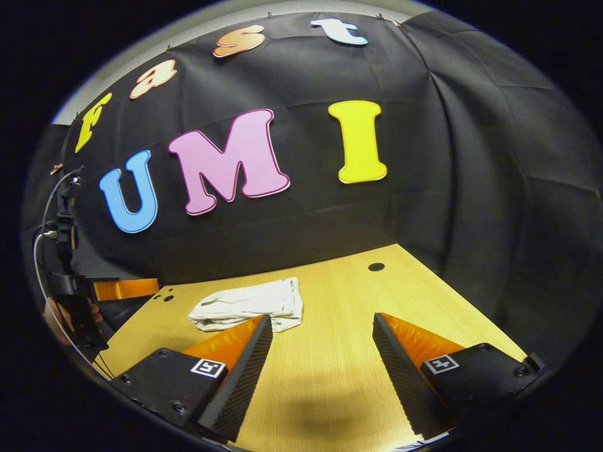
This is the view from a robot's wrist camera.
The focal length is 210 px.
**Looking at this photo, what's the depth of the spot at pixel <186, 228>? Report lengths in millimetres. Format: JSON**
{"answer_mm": 650}

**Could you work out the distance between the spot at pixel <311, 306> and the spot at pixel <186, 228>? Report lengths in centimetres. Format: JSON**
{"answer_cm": 53.1}

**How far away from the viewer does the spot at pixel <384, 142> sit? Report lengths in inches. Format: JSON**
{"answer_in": 23.6}

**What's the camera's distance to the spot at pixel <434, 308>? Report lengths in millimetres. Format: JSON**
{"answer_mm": 358}

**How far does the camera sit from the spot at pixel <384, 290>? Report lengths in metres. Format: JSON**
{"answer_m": 0.500}

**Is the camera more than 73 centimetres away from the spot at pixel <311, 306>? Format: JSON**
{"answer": false}

